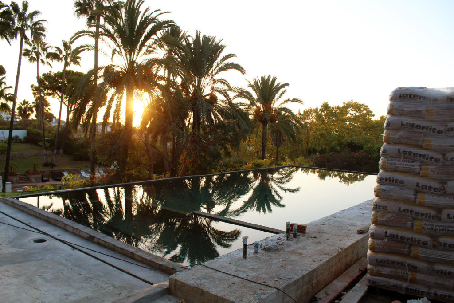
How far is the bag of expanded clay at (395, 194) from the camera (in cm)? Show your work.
Edges: (373, 190), (416, 196)
True span ~ 39.4 cm
Span in the image = sqrt((416 - 373)**2 + (196 - 190)**2) = 43 px
Focal length ~ 320 px
Distance = focal length * true span / span in the image = 320 * 39.4 / 43 = 293.2 cm
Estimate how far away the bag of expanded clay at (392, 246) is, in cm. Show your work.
Edges: (368, 245), (410, 249)
True span ~ 39.1 cm
Span in the image = sqrt((410 - 368)**2 + (249 - 245)**2) = 42 px
Distance = focal length * true span / span in the image = 320 * 39.1 / 42 = 297.9 cm
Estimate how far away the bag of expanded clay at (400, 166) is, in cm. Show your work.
Edges: (378, 163), (421, 167)
True span ~ 39.9 cm
Span in the image = sqrt((421 - 378)**2 + (167 - 163)**2) = 43 px
Distance = focal length * true span / span in the image = 320 * 39.9 / 43 = 296.9 cm
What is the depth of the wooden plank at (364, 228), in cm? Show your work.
Edges: (356, 232), (370, 226)
True span ~ 18.1 cm
Span in the image = sqrt((370 - 356)**2 + (232 - 226)**2) = 15 px
Distance = focal length * true span / span in the image = 320 * 18.1 / 15 = 386.1 cm
